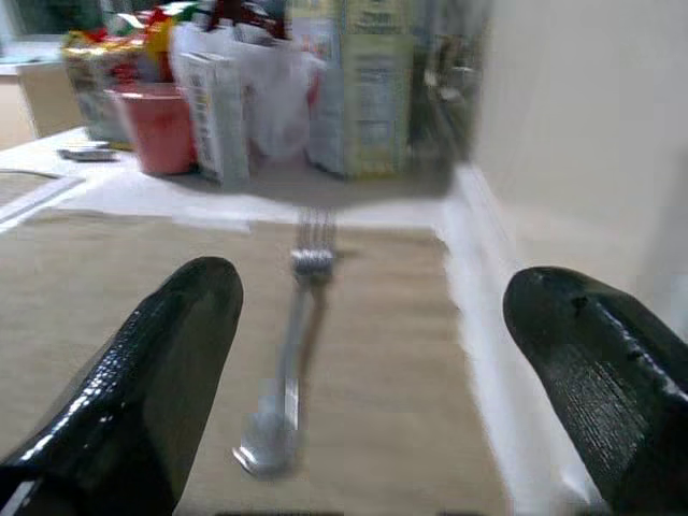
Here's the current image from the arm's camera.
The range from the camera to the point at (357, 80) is 401 millimetres.
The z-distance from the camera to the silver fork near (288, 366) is 201 millimetres.
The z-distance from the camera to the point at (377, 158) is 440 millimetres.
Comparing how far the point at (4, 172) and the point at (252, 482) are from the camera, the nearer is the point at (252, 482).
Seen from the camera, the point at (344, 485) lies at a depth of 148 millimetres.
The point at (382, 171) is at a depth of 448 millimetres.
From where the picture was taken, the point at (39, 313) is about 236 millimetres away.
